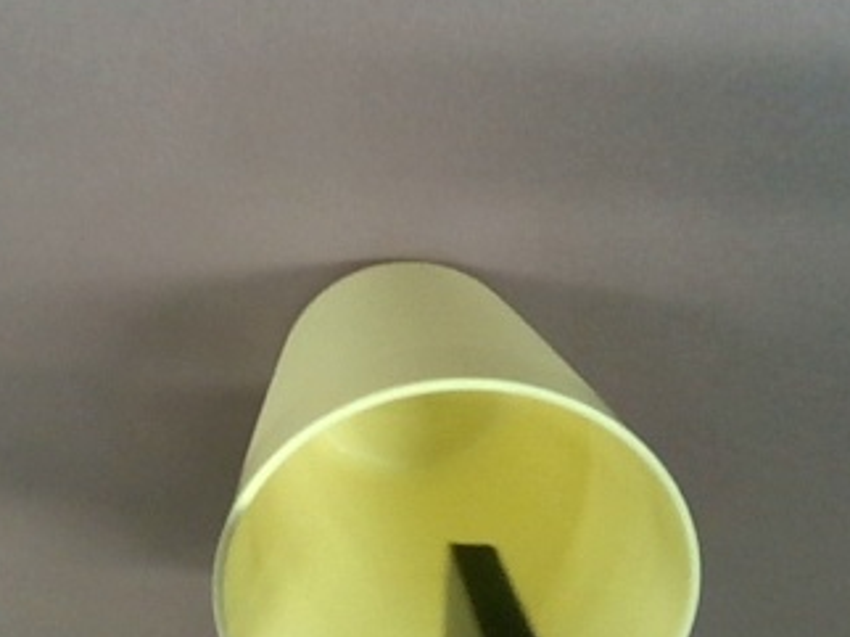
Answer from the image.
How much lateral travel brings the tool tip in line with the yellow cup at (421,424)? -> Something like 4.4 cm right.
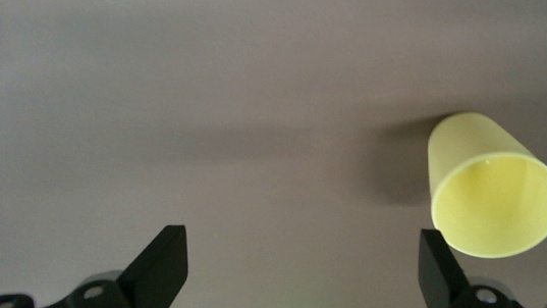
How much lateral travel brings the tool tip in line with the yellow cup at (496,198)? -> Something like 13.0 cm right.
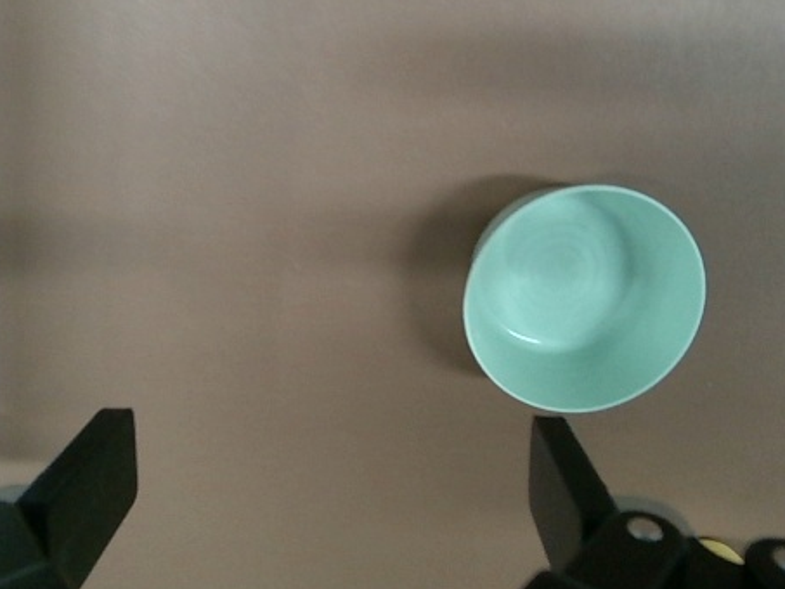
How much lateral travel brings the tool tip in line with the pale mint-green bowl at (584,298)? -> Something like 12.7 cm right.
